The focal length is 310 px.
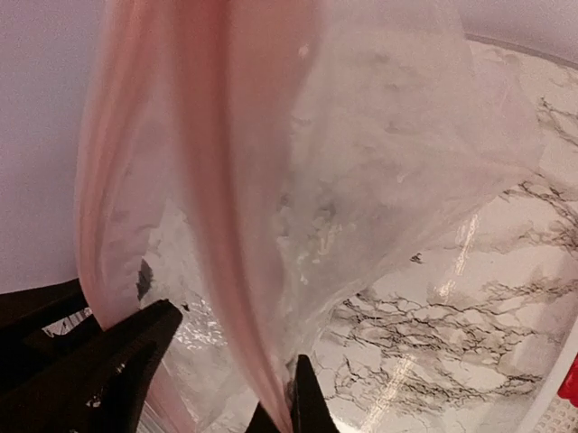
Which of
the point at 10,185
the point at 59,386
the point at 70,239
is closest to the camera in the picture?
the point at 59,386

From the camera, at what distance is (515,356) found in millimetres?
231

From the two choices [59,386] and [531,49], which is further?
[531,49]

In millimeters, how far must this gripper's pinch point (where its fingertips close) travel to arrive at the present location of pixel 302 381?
19

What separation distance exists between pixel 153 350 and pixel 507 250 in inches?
12.87

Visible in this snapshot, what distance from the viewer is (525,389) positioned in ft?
0.704

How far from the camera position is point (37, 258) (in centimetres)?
52.1

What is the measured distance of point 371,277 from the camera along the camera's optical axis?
32.8cm

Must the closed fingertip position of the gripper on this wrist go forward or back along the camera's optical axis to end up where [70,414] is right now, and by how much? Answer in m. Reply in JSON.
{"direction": "back", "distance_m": 0.026}

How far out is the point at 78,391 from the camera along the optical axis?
69 millimetres

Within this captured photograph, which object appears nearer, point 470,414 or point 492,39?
point 470,414

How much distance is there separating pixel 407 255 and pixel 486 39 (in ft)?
1.087

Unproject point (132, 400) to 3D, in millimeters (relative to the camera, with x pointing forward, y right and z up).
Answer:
(98, -59, -73)

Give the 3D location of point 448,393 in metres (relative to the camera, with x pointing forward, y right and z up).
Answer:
(0.254, 0.172, -0.186)

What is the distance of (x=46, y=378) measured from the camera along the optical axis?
6.7 cm

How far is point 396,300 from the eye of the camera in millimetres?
310

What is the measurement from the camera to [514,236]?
0.869ft

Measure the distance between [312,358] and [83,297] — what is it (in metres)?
0.291

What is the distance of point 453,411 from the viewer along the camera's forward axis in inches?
9.60

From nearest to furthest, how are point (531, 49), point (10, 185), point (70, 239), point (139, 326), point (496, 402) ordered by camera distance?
point (139, 326)
point (496, 402)
point (531, 49)
point (10, 185)
point (70, 239)

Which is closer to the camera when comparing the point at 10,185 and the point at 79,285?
the point at 79,285

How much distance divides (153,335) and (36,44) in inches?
24.32

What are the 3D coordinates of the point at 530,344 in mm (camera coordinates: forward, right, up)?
(227, 253, -132)

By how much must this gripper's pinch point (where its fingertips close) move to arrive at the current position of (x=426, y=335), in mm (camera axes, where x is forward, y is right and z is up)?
(190, 150, -74)

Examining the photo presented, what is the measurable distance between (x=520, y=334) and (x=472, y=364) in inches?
2.34

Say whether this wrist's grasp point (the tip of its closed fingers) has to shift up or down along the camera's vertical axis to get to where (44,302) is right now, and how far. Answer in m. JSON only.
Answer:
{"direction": "up", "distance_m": 0.020}

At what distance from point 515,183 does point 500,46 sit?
0.686 feet
